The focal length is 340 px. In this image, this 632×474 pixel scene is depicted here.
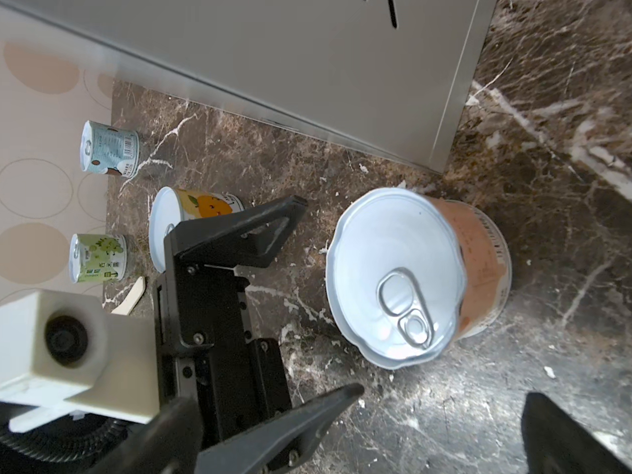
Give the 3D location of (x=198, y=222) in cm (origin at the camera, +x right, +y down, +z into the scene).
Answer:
(-6.8, -0.9, 21.0)

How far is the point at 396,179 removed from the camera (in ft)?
0.71

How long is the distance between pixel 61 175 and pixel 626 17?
0.86 metres

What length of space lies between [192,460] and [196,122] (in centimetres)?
40.4

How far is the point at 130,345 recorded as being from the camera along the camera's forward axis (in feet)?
0.61

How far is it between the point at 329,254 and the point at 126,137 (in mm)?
532

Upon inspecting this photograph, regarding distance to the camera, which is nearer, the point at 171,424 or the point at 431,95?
the point at 171,424

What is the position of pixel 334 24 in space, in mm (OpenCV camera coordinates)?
(7, -68, 112)

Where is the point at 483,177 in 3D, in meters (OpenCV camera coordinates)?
(0.093, -0.031, 0.173)

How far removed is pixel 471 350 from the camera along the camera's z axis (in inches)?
7.01

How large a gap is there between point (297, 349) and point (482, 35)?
247 mm

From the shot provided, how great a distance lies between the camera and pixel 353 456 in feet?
0.79

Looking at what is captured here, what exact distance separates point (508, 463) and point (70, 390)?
19.8 cm

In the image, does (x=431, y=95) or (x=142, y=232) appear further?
(x=142, y=232)

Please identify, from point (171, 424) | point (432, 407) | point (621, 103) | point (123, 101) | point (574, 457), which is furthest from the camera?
point (123, 101)

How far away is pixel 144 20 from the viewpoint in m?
0.08

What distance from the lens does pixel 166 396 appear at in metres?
0.19

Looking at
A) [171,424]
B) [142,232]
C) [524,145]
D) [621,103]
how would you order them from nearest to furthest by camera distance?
[171,424] → [621,103] → [524,145] → [142,232]

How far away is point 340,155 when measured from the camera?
0.25 metres

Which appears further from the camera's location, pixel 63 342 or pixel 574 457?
pixel 63 342

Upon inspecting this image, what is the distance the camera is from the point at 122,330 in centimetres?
18.6

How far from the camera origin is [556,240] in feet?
0.48

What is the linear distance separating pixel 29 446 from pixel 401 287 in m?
0.20
